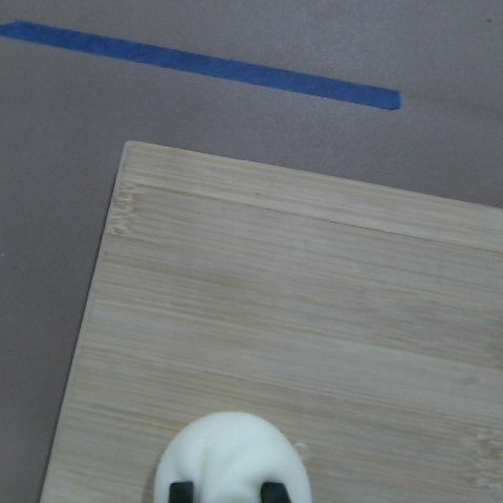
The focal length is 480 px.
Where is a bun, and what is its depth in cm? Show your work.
Position in the image: (234, 450)
Opposite edges: (160, 457), (300, 457)
Size in pixels = 300 - 160 = 140 px
Actual size ≈ 4.9 cm
Distance from the camera = focal length · actual size / size in pixels = 480 · 4.9 / 140 = 16.8 cm
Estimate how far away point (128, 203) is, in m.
0.20
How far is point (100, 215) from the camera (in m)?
0.21
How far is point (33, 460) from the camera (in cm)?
19.5
